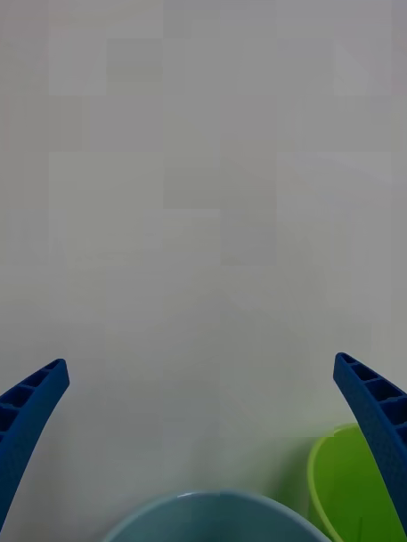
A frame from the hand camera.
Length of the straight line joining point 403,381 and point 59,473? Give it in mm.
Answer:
314 millimetres
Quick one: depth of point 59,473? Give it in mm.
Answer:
206 millimetres
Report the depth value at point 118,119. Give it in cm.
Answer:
20.2 centimetres
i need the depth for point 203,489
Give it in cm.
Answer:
25.5 centimetres
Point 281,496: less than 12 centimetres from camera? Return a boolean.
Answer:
False
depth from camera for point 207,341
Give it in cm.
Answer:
23.3 centimetres
